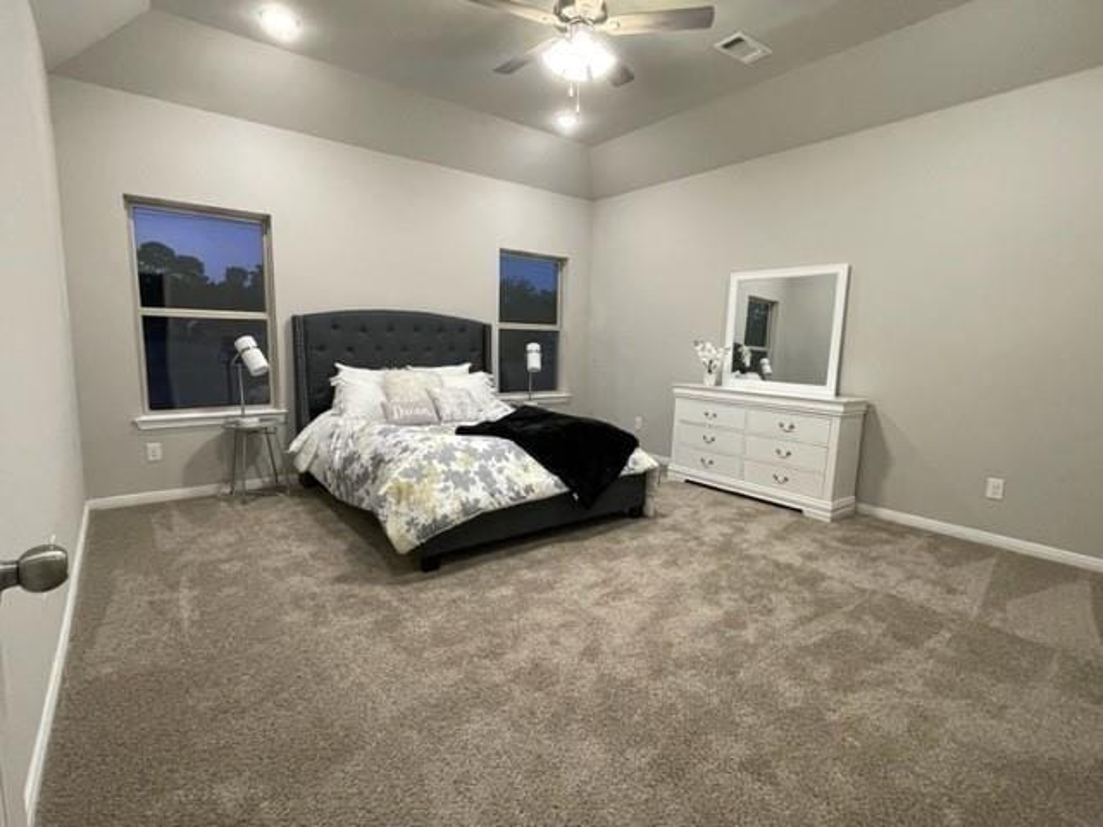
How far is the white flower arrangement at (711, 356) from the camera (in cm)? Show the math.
Endpoints: (694, 350), (729, 350)
True size ~ 30.0 cm
Size in the image = 729 - 694 = 35 px
Focal length ~ 550 px
Distance = focal length * true size / size in the image = 550 * 30.0 / 35 = 471.4 cm
